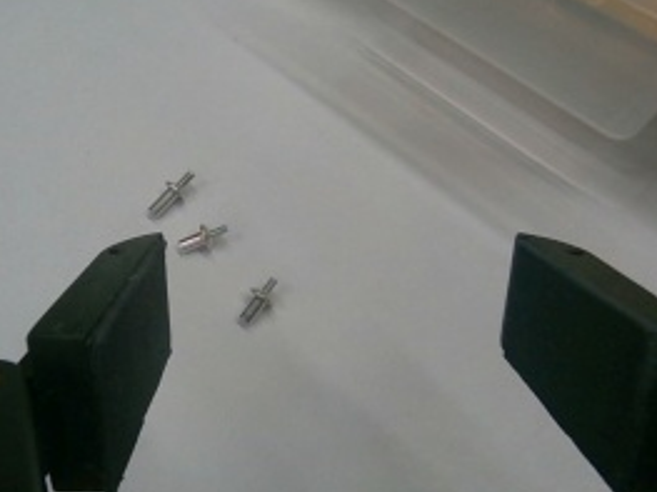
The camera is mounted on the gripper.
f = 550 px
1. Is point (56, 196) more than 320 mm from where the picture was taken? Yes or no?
No.
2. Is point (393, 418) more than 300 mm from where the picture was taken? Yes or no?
No.
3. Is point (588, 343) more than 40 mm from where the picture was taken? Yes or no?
Yes.
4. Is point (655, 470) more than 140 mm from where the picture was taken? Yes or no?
No.
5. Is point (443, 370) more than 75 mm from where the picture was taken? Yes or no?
Yes.
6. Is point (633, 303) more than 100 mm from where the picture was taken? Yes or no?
No.
